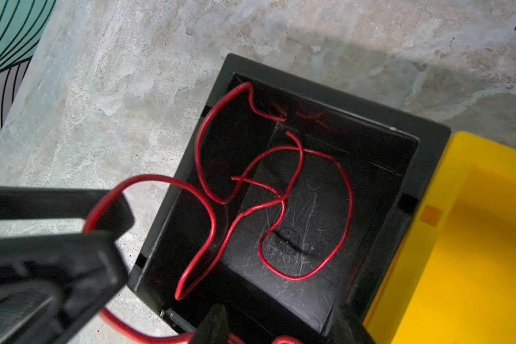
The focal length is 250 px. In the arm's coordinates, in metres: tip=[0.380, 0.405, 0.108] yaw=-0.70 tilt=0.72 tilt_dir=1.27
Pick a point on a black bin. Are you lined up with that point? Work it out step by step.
Black bin: pixel (431, 139)
Going straight down, the gripper lands at: (317, 273)
Offset right in the picture ≈ 0.063 m
Offset up in the picture ≈ 0.065 m
Picture right, in the arm's axes = (cos(yaw), sin(yaw)) = (cos(-0.70), sin(-0.70)) = (0.765, -0.644)
Picture up, in the arm's axes = (-sin(yaw), cos(yaw)) = (0.644, 0.765)
Move = offset right · picture right + offset up · picture up = 0.063 · (0.765, -0.644) + 0.065 · (0.644, 0.765) = (0.090, 0.009) m
New position = tip + move = (0.380, 0.405) + (0.090, 0.009) = (0.470, 0.414) m
Distance to move = √(0.090² + 0.009²) = 0.090 m
Lined up (within 0.02 m)? 0.090 ≥ 0.02, so no
